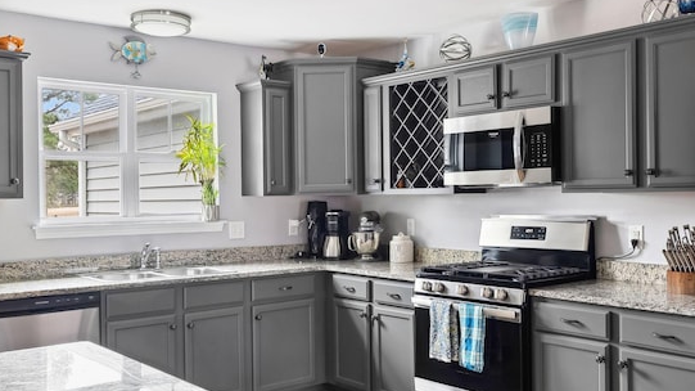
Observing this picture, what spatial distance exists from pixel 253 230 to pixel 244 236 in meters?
0.08

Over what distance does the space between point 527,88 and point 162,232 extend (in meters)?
2.51

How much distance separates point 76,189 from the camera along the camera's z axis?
450 centimetres

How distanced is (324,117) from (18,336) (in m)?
2.33

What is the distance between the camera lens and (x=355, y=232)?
520 centimetres

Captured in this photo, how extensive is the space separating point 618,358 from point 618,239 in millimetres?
871

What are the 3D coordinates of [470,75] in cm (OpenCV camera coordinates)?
(72, -70, 412)

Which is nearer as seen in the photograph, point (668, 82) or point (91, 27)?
point (668, 82)

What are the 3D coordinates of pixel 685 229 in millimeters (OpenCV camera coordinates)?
(1633, 165, 3407)

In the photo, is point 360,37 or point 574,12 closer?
point 574,12

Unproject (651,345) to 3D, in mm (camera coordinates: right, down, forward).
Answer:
(1280, 629, 2966)

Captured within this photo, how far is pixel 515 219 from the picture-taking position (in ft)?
13.8

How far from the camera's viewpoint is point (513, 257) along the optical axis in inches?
164

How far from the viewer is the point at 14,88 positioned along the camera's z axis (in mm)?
3861

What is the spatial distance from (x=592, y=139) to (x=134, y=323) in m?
2.64

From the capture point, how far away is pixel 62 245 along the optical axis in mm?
4334

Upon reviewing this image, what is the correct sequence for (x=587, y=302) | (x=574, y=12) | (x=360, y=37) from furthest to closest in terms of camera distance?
(x=360, y=37) > (x=574, y=12) > (x=587, y=302)

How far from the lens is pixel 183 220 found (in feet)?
16.0

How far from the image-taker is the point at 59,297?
370 centimetres

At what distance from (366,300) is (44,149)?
2.18 metres

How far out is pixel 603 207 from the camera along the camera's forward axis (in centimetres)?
385

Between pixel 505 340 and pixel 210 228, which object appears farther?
pixel 210 228

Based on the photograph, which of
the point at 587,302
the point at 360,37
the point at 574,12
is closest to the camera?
the point at 587,302
